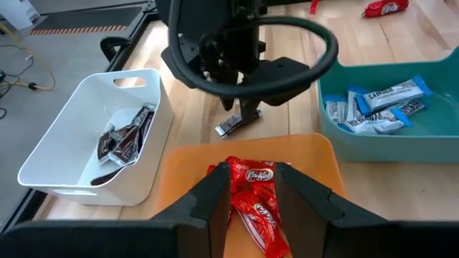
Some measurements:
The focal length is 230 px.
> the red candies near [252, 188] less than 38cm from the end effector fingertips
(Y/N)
Y.
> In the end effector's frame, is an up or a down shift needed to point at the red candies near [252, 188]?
down
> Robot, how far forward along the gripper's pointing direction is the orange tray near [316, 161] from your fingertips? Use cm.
15.2
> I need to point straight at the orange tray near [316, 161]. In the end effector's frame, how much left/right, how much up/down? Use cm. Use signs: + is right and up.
(9.1, -7.3)
